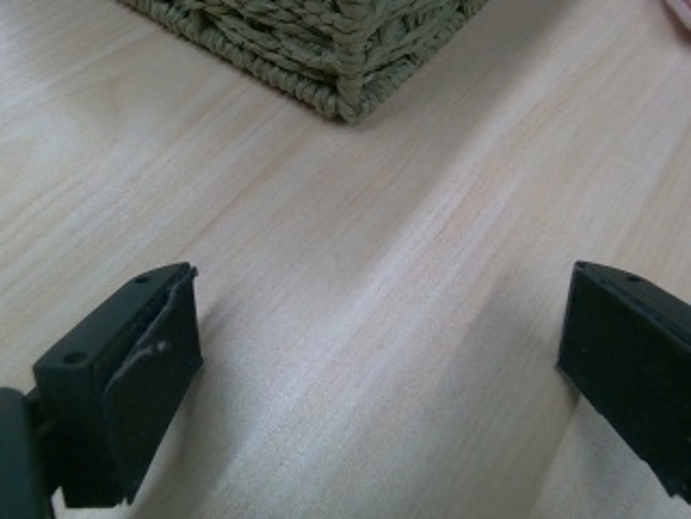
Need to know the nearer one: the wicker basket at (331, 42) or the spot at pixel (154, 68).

the wicker basket at (331, 42)

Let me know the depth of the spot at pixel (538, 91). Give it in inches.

about 5.8in

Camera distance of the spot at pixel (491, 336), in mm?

about 110mm

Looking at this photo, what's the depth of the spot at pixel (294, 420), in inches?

about 3.9in

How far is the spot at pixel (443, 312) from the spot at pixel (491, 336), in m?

about 0.012m

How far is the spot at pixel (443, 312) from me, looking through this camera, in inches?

about 4.4in

